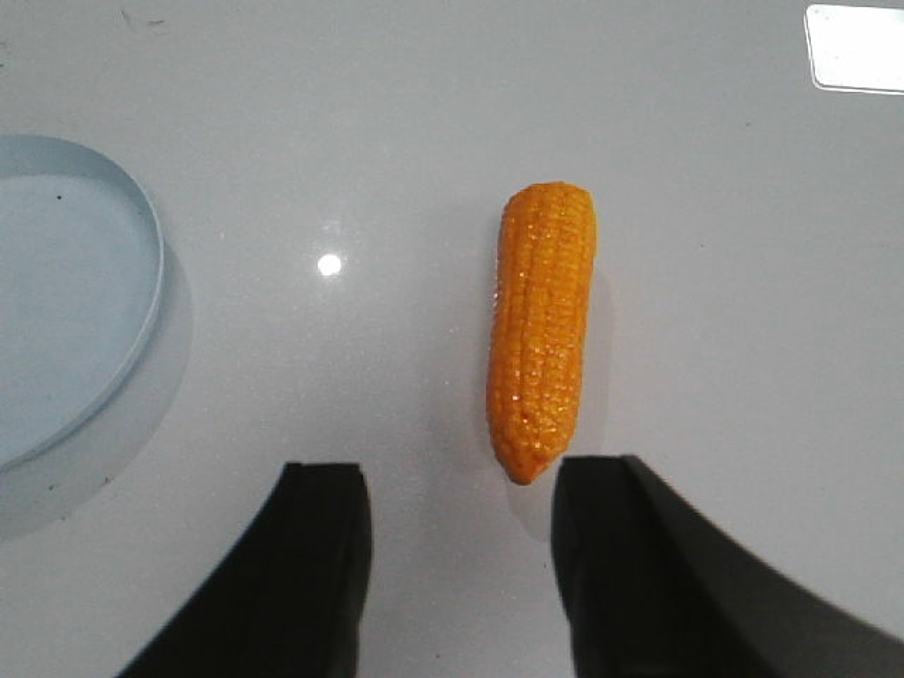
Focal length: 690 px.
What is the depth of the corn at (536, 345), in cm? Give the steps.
Physical size ≈ 13.2 cm
Opposite edges: (523, 484), (553, 184)
Apparent size = √((553 - 523)² + (484 - 184)²) = 301 px
Depth = focal length · physical size / apparent size = 690 · 13.2 / 301 = 30.3 cm
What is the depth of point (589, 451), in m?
0.303
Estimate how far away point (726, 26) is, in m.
0.413
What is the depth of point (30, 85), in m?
0.409
